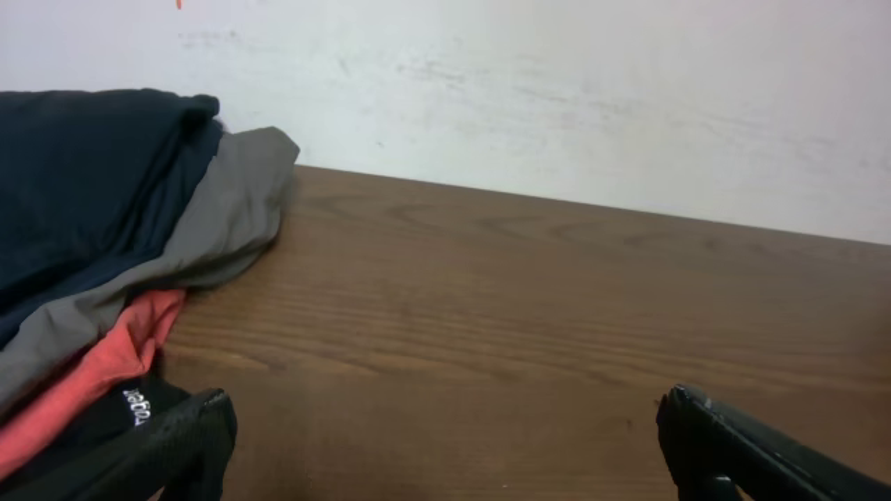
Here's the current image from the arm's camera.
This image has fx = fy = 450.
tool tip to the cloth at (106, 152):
402 mm.
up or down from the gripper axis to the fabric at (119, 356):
Down.
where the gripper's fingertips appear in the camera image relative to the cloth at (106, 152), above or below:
Below.
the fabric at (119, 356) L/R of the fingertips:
Left.
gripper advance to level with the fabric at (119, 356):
120 mm.
